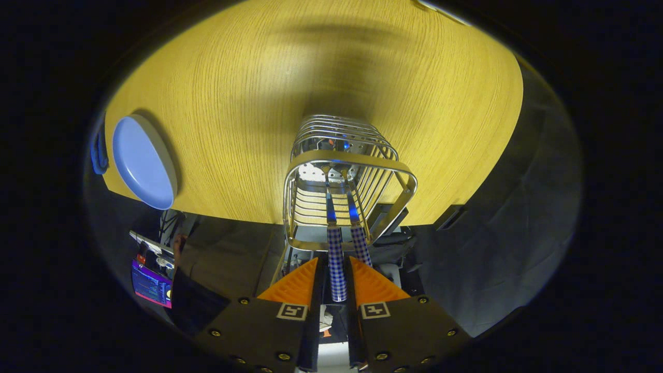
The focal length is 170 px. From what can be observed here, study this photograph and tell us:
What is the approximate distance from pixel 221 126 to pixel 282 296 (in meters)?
0.199

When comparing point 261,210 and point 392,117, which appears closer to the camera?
point 392,117

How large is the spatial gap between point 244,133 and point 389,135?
16.6cm

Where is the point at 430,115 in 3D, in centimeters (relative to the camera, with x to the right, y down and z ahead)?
(11.1, -10.5, 15.7)

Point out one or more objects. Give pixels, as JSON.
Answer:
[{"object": "pale strip", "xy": [440, 10]}, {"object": "lit screen", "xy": [150, 285]}]

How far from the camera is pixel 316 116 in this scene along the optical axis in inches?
6.00

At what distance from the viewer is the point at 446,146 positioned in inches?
7.47

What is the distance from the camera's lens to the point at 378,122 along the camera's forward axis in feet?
0.544

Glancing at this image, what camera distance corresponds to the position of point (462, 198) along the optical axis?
278mm

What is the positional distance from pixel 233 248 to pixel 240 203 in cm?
22.7

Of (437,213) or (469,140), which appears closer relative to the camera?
(469,140)

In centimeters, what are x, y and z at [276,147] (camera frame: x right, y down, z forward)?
(-6.9, -6.0, 18.3)

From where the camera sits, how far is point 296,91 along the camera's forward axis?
0.442 ft

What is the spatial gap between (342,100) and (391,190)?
6.48 inches

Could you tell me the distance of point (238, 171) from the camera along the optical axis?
20.0 centimetres

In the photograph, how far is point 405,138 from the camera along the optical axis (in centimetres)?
18.1

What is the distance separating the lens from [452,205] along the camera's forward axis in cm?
28.5

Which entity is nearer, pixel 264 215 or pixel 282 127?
pixel 282 127
